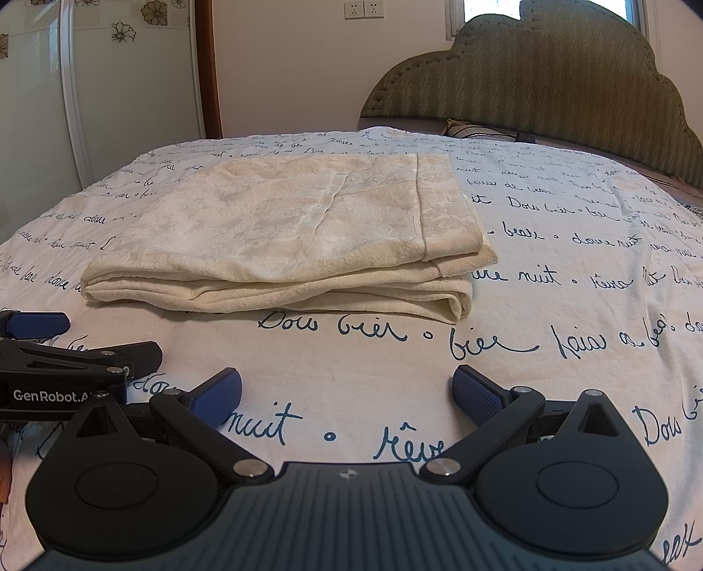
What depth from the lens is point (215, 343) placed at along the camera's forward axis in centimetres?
17.4

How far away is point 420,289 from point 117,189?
0.530 meters

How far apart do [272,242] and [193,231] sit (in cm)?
8.0

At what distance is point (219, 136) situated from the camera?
62.53 inches

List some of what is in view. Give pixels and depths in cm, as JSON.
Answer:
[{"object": "wardrobe door", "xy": [110, 88], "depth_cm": 84.3}]

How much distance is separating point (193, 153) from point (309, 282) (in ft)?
1.958

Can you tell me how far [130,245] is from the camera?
0.201 metres

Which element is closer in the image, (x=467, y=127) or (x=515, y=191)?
(x=515, y=191)

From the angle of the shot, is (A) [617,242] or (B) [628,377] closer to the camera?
(B) [628,377]

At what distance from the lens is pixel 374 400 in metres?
0.143

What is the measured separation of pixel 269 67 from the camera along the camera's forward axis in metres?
1.350

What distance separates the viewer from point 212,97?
4.732ft

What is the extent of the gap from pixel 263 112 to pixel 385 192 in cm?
162.8

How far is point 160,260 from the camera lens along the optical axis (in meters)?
0.180

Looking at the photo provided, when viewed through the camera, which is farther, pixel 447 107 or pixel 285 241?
pixel 447 107

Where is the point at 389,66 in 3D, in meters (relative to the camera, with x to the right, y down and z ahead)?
(0.168, -1.100, 1.269)

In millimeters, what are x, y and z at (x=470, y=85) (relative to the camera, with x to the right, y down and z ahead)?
(525, -962, 1188)

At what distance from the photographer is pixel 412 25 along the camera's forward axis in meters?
1.124
